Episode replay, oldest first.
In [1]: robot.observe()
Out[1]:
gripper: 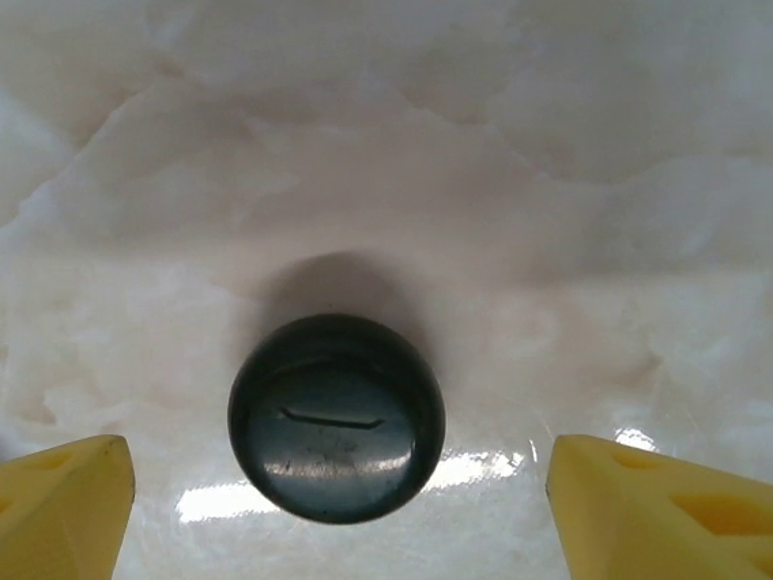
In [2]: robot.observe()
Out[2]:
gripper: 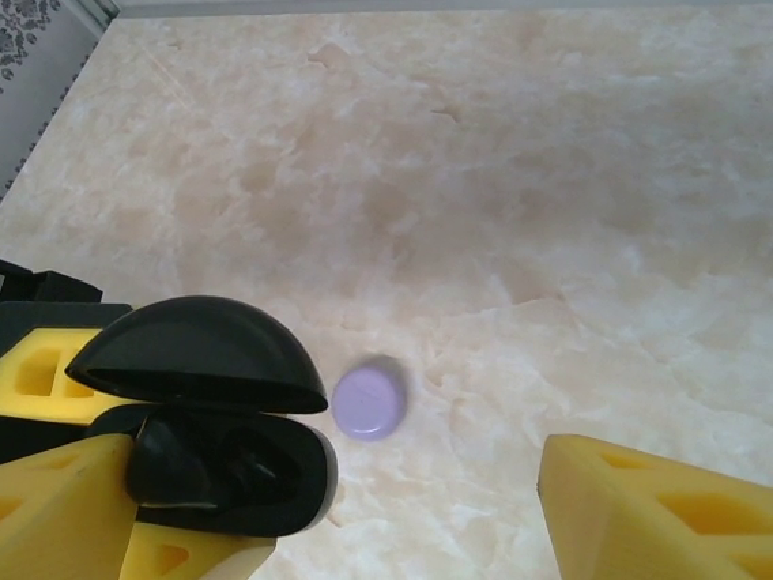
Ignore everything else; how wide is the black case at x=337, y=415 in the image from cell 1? Around 1.9 in
